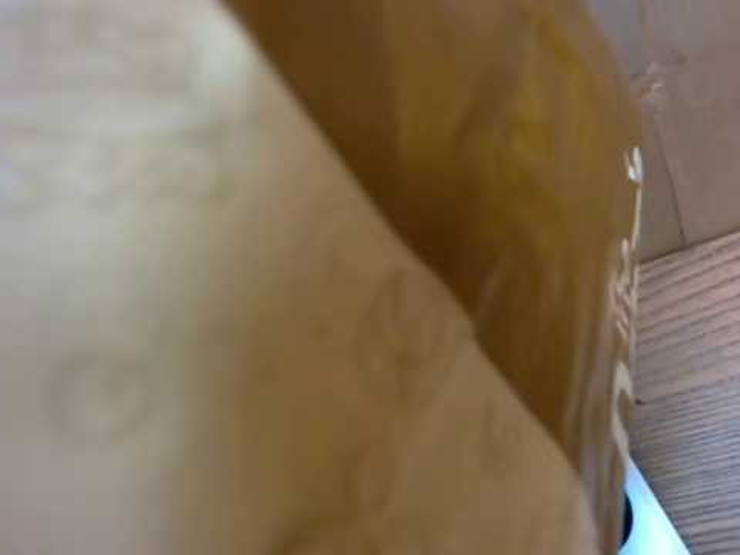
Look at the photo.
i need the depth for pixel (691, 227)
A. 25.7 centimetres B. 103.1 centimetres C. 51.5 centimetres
A.
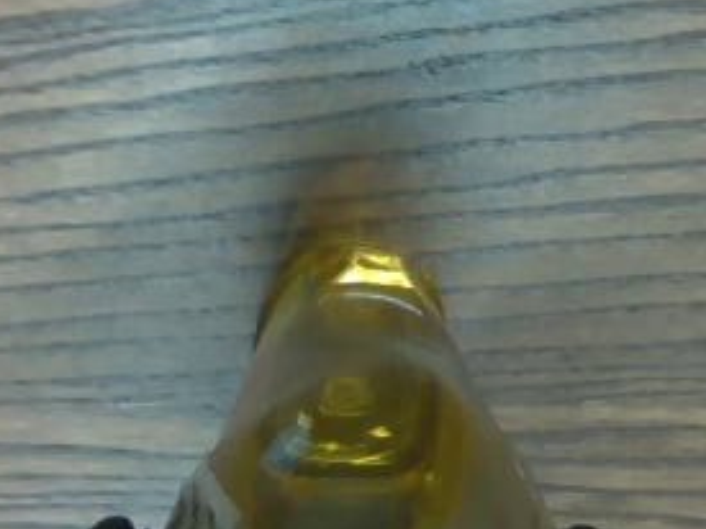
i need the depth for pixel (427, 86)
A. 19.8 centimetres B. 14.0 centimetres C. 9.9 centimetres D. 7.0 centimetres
A.
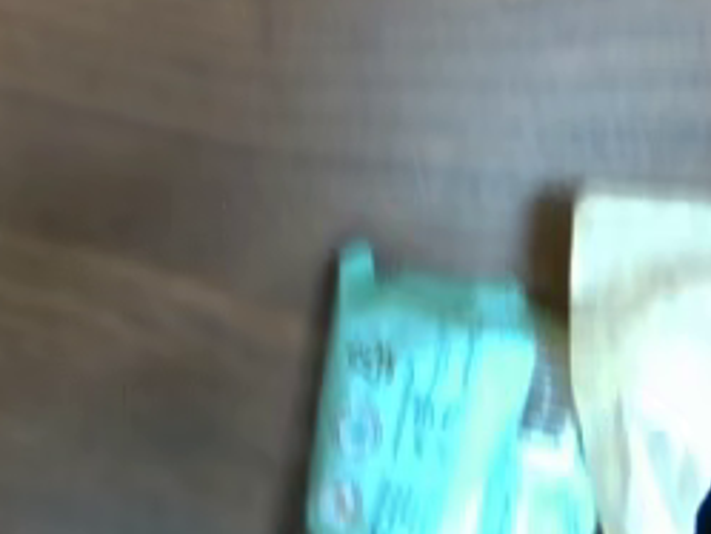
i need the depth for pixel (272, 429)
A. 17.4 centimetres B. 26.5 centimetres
B.
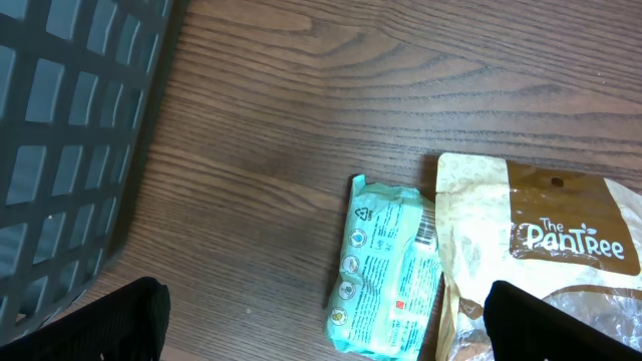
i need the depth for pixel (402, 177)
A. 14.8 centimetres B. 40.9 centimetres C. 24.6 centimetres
C.
